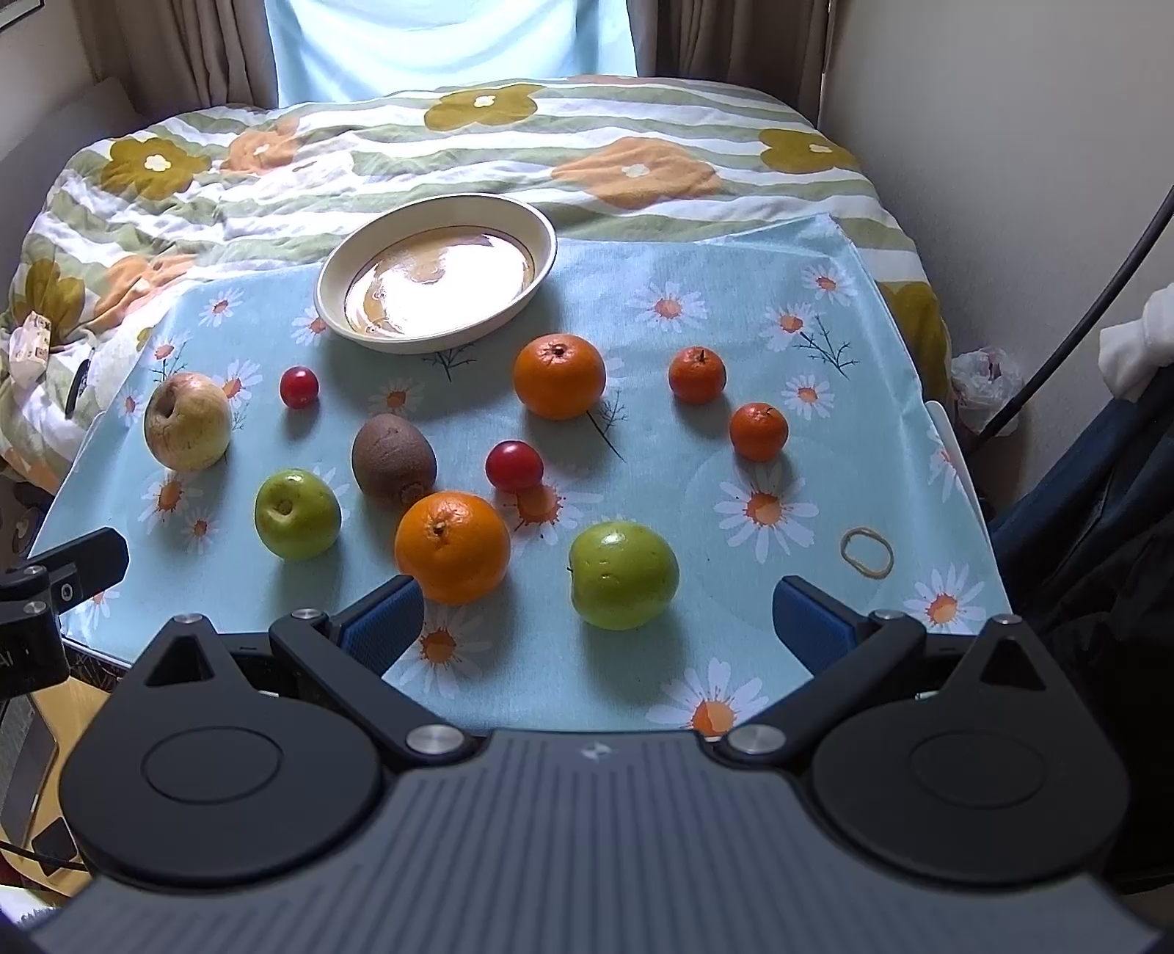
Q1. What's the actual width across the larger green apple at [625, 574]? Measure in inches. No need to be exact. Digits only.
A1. 2

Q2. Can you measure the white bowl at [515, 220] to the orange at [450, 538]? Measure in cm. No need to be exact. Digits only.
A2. 31

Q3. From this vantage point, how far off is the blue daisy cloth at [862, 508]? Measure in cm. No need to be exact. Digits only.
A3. 31

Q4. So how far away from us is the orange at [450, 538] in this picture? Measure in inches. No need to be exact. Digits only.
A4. 10

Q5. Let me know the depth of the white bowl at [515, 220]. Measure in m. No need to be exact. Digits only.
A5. 0.44

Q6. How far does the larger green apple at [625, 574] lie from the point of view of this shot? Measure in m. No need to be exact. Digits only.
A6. 0.24

